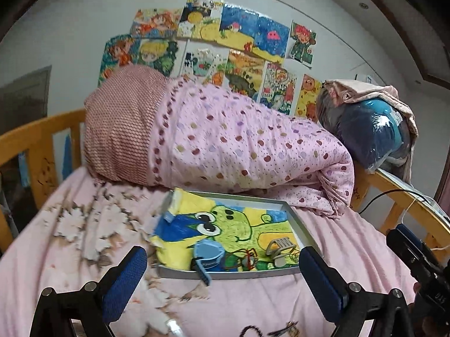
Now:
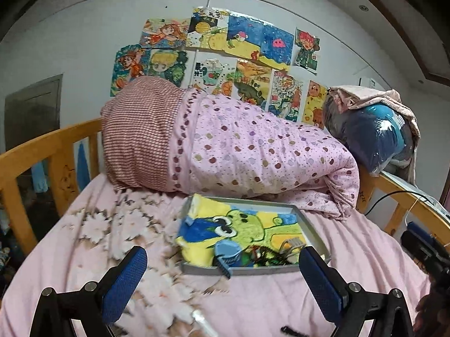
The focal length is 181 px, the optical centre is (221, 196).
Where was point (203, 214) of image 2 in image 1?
[185, 210]
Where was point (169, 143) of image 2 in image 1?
[151, 133]
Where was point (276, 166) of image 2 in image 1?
[265, 159]
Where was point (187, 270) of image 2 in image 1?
[164, 273]
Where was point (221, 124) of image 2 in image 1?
[207, 113]
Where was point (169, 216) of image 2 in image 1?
[148, 212]
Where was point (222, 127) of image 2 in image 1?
[207, 117]
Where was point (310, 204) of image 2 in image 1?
[301, 200]
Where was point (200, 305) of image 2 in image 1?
[176, 313]
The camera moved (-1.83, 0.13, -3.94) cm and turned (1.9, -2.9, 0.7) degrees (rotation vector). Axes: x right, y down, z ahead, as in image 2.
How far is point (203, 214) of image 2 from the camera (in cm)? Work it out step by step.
Match in image 1: (185, 210)
Lens distortion: small
With the camera's turn undone = (185, 210) rotated by (-1.9, 2.9, -0.7) degrees = (195, 216)
Disparity in x = 195 - 203 = -8 px, too small to triangulate
Estimated depth ≈ 49.4 cm
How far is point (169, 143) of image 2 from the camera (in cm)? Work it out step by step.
Match in image 1: (151, 133)
Lens distortion: too large to triangulate
Estimated depth ≈ 47.7 cm
